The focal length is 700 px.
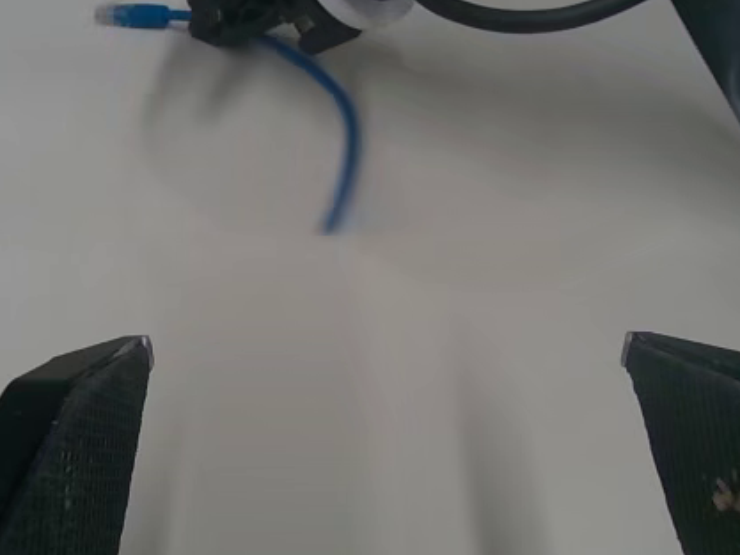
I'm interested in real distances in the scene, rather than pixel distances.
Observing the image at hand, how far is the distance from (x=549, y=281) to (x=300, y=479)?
0.344 ft

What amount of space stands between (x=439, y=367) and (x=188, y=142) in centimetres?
14.6

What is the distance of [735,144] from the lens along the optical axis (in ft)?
0.937

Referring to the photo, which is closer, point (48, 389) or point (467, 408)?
point (48, 389)

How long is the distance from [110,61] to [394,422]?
0.760ft

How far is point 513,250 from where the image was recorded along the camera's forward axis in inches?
9.48

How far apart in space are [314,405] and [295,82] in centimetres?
16.9

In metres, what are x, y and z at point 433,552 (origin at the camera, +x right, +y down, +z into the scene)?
(0.015, 0.066, 0.167)

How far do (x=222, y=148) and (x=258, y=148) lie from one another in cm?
1.4

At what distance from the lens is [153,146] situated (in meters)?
0.281

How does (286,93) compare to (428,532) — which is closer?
(428,532)

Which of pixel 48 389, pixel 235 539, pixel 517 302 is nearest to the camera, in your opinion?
pixel 48 389

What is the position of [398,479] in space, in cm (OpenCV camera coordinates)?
(0.7, 5.3, 18.1)

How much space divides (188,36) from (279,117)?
83 mm

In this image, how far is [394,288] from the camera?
229mm

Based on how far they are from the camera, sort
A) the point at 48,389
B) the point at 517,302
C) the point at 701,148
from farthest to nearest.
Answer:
the point at 701,148, the point at 517,302, the point at 48,389

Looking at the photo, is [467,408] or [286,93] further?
[286,93]

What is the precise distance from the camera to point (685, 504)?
87 mm

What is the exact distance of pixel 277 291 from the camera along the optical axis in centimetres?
22.7

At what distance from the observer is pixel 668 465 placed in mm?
92

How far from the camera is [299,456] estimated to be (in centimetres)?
18.5

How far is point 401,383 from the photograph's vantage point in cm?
20.2

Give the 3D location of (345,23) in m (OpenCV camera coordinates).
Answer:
(-0.010, -0.099, 0.274)
